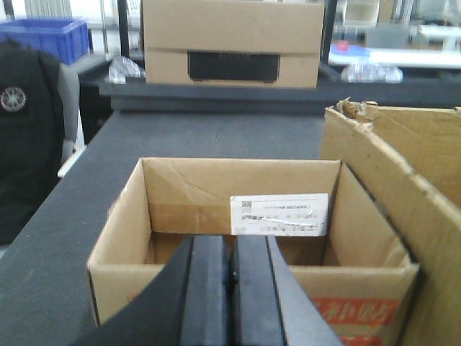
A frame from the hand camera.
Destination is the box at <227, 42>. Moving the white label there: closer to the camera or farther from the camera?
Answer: Farther
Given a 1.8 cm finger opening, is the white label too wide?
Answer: Yes
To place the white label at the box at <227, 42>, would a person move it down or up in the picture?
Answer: Up
